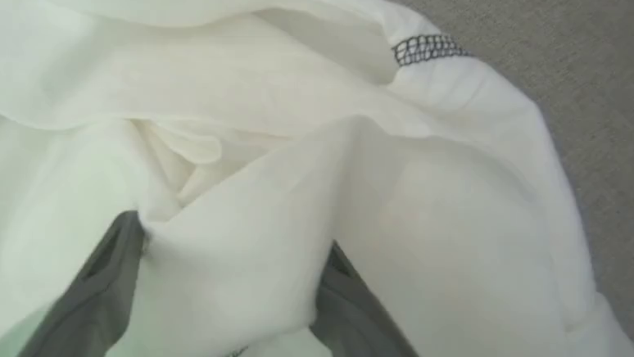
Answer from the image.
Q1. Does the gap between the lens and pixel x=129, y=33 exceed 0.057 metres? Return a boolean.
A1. true

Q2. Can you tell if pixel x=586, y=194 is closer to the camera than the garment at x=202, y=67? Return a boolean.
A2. false

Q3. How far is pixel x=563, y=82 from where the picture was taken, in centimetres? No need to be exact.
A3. I'd say 18 centimetres.

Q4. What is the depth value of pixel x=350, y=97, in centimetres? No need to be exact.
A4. Somewhere near 14 centimetres.

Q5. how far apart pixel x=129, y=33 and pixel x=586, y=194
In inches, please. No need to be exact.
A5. Approximately 7 inches.

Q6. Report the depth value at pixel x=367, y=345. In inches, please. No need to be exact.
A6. Estimated at 3 inches.

